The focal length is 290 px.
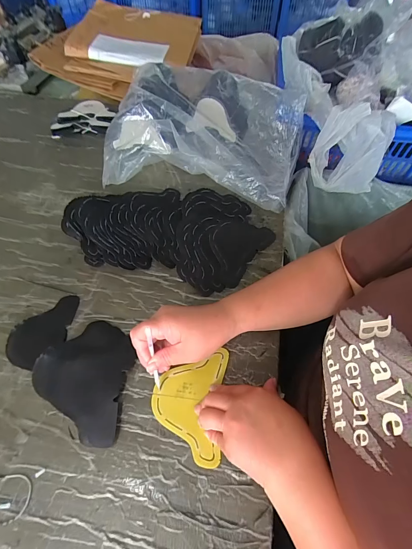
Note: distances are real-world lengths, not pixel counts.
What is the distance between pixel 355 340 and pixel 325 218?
0.65 meters

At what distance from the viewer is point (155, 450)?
1.142 ft

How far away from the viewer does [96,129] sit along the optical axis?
0.69 m

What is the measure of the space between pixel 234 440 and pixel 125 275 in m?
0.30

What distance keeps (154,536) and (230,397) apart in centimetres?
16.1

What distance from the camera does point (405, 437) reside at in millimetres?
209

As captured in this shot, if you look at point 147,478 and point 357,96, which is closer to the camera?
point 147,478

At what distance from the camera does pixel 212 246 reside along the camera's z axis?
49.2cm

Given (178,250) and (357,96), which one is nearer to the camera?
(178,250)

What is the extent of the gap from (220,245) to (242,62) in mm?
729

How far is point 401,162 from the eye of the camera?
76.2 centimetres

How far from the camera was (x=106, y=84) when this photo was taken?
2.535ft

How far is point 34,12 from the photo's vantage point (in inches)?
33.18

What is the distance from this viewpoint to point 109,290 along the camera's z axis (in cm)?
46.8

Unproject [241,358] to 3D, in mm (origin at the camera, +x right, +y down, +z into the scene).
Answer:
(49, 116, 405)

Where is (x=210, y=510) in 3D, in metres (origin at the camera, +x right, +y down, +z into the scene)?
(0.005, 0.255, 0.315)

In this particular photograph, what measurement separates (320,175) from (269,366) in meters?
0.48

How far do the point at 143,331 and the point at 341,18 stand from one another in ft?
3.00

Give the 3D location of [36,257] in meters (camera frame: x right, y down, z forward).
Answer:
(-0.293, -0.029, 0.505)

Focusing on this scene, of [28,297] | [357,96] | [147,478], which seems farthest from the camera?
[357,96]

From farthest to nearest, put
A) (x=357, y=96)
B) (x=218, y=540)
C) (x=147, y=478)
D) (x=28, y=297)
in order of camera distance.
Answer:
(x=357, y=96) → (x=28, y=297) → (x=147, y=478) → (x=218, y=540)

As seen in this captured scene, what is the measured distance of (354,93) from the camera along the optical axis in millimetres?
772

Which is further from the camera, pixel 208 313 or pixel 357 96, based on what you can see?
pixel 357 96
